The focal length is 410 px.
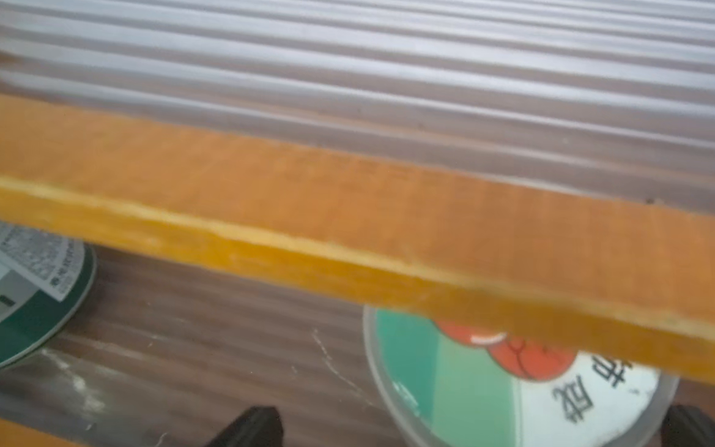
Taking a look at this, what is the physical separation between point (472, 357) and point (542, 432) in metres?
0.021

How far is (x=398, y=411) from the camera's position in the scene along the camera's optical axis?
0.103 m

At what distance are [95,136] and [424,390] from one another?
8.3cm

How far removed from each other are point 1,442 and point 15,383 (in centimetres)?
5.0

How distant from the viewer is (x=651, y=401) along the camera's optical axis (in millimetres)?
83

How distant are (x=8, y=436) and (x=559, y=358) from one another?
211 mm

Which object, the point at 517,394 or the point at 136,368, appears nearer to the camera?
the point at 517,394

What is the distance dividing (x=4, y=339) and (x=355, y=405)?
0.153 m

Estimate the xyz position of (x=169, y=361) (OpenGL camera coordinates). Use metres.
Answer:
(-0.087, -0.062, -0.231)

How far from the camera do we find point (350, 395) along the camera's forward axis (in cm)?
19.9

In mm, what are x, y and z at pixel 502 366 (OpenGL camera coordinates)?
(35, -32, -95)

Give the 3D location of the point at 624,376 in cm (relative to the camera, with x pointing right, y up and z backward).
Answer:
(6.2, -3.3, -8.5)

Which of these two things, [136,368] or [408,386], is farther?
[136,368]

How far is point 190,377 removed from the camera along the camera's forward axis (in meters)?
0.224

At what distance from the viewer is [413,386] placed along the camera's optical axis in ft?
0.335

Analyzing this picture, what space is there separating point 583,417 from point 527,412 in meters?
0.012

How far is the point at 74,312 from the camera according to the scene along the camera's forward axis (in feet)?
0.779

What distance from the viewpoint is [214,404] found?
214 mm

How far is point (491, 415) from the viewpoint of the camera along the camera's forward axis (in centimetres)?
9.1

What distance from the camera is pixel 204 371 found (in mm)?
224
